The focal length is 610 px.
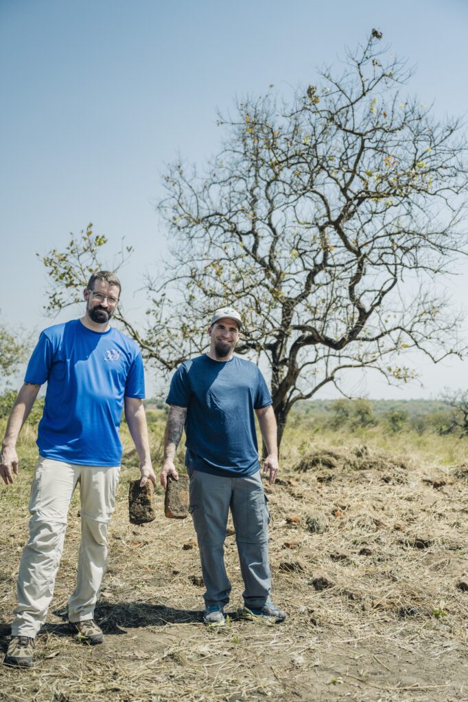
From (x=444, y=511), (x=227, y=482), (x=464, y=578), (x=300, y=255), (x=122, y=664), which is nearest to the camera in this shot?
(x=122, y=664)

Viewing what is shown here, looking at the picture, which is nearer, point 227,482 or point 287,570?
point 227,482

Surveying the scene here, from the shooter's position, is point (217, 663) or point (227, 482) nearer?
point (217, 663)

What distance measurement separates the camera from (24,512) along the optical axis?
283 inches

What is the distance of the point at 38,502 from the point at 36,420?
11611 mm

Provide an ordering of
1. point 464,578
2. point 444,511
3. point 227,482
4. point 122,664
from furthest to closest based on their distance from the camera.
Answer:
point 444,511
point 464,578
point 227,482
point 122,664

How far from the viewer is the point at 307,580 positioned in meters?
5.11

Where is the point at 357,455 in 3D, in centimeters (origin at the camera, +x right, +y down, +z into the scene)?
(186, 157, 913)

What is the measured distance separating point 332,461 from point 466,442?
7.79 meters

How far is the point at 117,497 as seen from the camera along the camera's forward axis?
809 cm

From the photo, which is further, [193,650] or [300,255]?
[300,255]

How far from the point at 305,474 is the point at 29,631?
5.55m

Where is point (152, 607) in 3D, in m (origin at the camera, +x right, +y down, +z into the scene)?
(-0.60, 1.91, 4.52)

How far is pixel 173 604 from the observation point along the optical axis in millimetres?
4602

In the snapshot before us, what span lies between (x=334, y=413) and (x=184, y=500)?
77.4 feet

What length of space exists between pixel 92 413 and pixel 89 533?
766 mm

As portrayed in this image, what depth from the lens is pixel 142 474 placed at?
4125mm

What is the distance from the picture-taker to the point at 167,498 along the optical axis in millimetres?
4543

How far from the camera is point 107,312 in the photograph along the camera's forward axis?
3893 mm

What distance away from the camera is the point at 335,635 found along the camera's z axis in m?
4.14

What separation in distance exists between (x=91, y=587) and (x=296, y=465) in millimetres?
5922

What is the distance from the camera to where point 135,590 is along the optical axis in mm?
4891

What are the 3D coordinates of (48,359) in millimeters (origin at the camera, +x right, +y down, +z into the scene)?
(-1140, 53, 3736)
